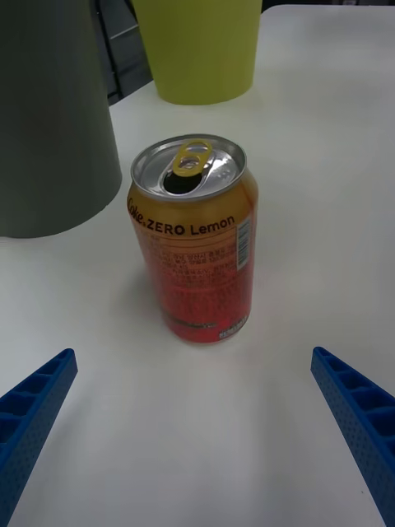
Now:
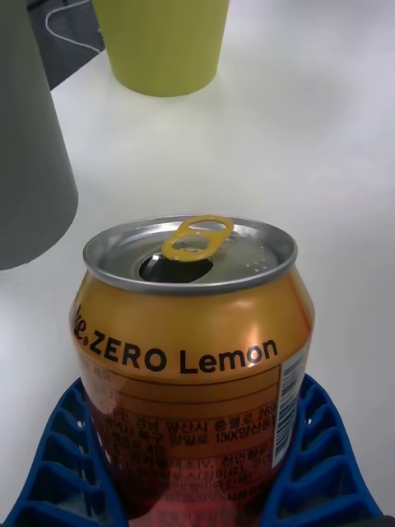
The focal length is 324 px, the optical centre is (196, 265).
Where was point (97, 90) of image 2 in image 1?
[144, 106]
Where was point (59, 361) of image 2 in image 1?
[94, 307]
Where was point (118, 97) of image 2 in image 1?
[162, 109]
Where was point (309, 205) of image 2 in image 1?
[357, 169]
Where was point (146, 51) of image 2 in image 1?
[187, 61]
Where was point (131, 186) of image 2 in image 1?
hidden
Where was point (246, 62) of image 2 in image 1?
[280, 76]
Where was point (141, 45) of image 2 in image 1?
[182, 56]
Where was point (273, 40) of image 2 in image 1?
[305, 59]
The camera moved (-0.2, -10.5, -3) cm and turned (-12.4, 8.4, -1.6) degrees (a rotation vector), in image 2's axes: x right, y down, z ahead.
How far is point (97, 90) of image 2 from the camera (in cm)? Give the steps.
Same point in image 1: (144, 106)
Lens distortion: small
With the camera's turn undone = (144, 106) rotated by (12.4, -8.4, 1.6) degrees = (88, -4)
Disparity in y = -4 - 90 = -94 px
Pixels from centre = -4 - 265 = -269 px
Depth = (focal length * move down - pixels from centre * move ahead) / disparity = (324 * (-10.5) - (-269) * (-3)) / (-94) = (-3402 - 807) / (-94) = -4209 / (-94) = 44.8 cm
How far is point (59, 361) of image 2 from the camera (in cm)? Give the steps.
Same point in image 1: (94, 307)
Lens distortion: small
With the camera's turn undone = (94, 307) rotated by (12.4, -8.4, 1.6) degrees = (39, 233)
Disparity in y = 233 - 361 = -128 px
Pixels from centre = 233 - 265 = -32 px
Depth = (focal length * move down - pixels from centre * move ahead) / disparity = (324 * (-10.5) - (-32) * (-3)) / (-128) = (-3402 - 96) / (-128) = -3498 / (-128) = 27.3 cm
